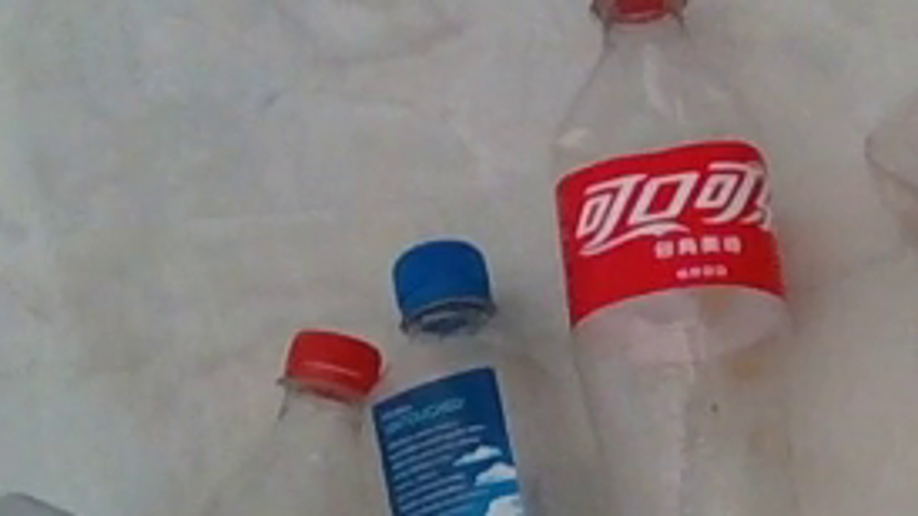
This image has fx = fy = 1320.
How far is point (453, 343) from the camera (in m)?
0.405
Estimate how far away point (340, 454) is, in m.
0.426
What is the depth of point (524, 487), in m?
0.371
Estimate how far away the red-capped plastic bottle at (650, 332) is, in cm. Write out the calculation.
Real span ≈ 6.2 cm
Endpoints: (573, 342), (789, 316)
Span in the image = √((789 - 573)² + (342 - 316)²) = 218 px
Depth = focal length · real span / span in the image = 1320 · 6.2 / 218 = 37.5 cm
